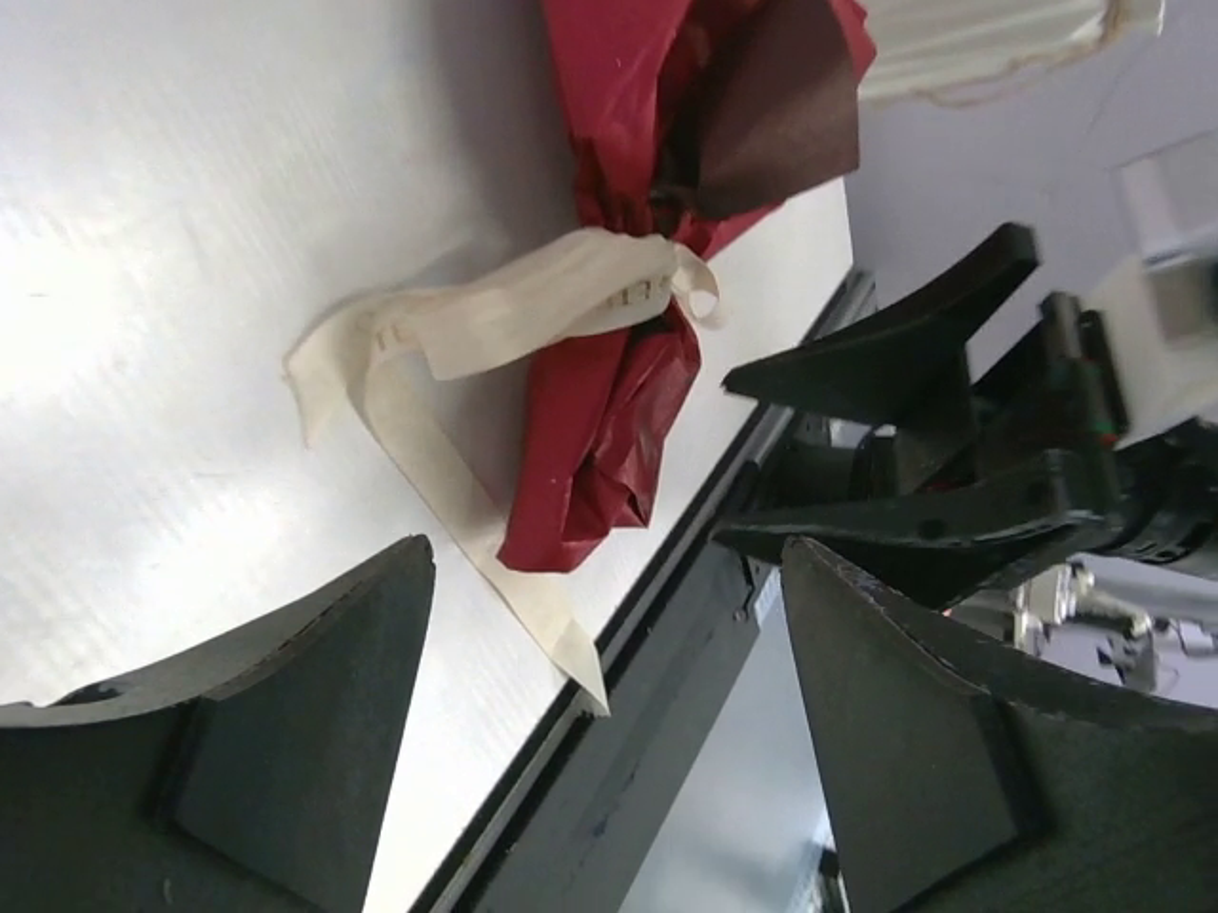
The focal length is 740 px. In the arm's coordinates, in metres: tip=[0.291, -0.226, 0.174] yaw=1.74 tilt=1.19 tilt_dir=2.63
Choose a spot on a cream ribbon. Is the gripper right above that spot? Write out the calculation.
Cream ribbon: pixel (590, 284)
Where the gripper would land: (187, 504)
Offset right in the image ≈ 0.115 m
Offset up in the image ≈ 0.078 m
Image right, in the arm's axes = (cos(yaw), sin(yaw)) = (cos(1.74), sin(1.74)) = (-0.168, 0.986)
Image up, in the arm's axes = (-sin(yaw), cos(yaw)) = (-0.986, -0.168)
Move = offset right * image right + offset up * image up = 0.115 * (-0.168, 0.986) + 0.078 * (-0.986, -0.168) = (-0.096, 0.100) m
Target = tip + move = (0.291, -0.226) + (-0.096, 0.100) = (0.195, -0.126) m
Distance to move = sqrt((-0.096)^2 + 0.100^2) = 0.139 m
Lined up (within 0.02 m)? 0.139 >= 0.02, so no
